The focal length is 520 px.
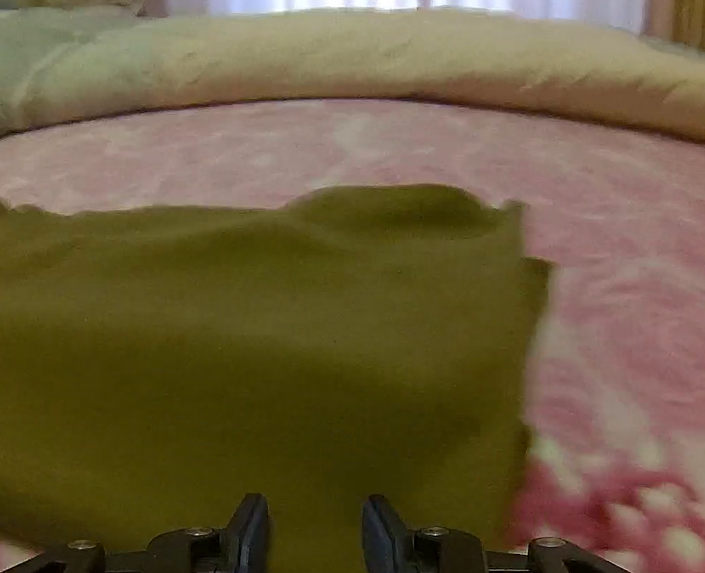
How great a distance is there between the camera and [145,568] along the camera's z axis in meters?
0.071

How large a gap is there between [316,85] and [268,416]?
24.12 inches

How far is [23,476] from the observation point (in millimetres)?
145

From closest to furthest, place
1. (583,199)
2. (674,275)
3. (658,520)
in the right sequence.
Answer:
(658,520)
(674,275)
(583,199)

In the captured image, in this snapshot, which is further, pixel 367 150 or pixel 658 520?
pixel 367 150

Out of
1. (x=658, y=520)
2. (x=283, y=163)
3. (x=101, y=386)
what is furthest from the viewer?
(x=283, y=163)

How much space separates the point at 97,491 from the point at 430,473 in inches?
4.15

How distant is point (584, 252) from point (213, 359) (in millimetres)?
247

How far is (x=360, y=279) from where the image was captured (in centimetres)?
23.0

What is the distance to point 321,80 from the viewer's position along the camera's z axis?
2.239 feet

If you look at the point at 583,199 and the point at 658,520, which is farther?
the point at 583,199

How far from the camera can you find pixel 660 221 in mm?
379

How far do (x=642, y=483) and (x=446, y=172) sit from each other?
0.329m

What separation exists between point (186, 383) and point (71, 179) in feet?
1.402

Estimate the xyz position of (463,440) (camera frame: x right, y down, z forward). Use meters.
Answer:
(0.034, 0.045, 0.150)

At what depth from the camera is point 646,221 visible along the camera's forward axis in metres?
0.377

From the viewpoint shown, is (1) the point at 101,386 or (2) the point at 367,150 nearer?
(1) the point at 101,386

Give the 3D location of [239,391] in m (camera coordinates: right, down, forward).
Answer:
(-0.037, 0.035, 0.169)

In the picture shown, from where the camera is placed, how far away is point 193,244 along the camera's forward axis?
259mm

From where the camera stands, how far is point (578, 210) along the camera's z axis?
0.383m

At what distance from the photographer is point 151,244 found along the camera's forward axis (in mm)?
265

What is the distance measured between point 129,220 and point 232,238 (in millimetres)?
100

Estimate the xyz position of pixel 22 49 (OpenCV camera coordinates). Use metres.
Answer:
(-0.637, -0.517, 0.836)
